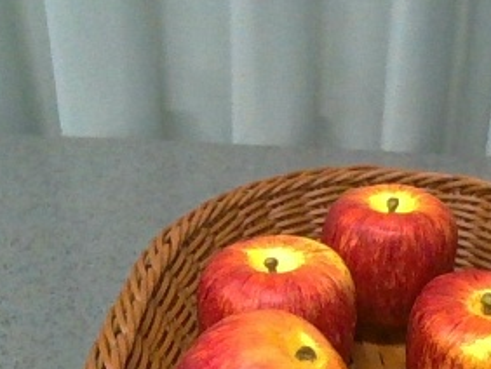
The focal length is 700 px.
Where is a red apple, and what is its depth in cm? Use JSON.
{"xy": [296, 274], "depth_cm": 29.6}
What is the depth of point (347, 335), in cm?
30.9
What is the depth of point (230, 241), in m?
0.38
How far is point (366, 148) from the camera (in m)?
0.69
